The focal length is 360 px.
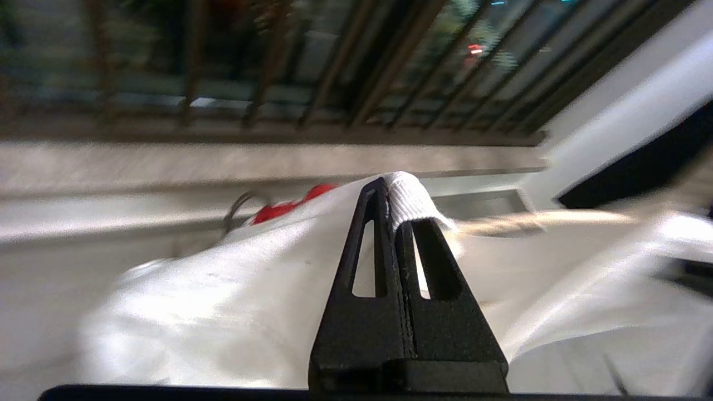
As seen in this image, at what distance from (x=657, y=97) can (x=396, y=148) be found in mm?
808

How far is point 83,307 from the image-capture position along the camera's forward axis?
765mm

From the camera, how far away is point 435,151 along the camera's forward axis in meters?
1.109

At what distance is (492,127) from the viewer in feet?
3.798

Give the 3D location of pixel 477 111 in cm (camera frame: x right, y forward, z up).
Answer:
(34.9, 105.4, 27.6)

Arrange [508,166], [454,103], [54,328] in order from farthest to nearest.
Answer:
[508,166] → [454,103] → [54,328]

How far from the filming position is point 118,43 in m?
0.602

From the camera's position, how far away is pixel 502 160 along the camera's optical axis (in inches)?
49.28

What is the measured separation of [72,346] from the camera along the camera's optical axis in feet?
2.373

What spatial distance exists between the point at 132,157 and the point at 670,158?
3.287 feet

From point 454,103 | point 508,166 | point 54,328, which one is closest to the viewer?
point 54,328

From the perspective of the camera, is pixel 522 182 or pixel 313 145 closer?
pixel 313 145

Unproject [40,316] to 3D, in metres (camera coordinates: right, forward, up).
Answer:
(-0.643, 0.726, -0.226)

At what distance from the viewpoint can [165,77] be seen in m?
0.684

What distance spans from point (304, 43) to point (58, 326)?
2.490ft

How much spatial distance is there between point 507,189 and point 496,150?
13.14 inches

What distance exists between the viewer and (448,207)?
1444 millimetres

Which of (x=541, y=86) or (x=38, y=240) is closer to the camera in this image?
(x=38, y=240)

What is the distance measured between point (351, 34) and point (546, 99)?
2.543 feet

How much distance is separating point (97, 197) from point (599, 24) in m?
1.214

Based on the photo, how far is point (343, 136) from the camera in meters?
0.924

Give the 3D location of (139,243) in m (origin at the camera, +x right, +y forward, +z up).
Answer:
(-0.541, 0.889, -0.093)

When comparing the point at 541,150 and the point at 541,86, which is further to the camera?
the point at 541,150
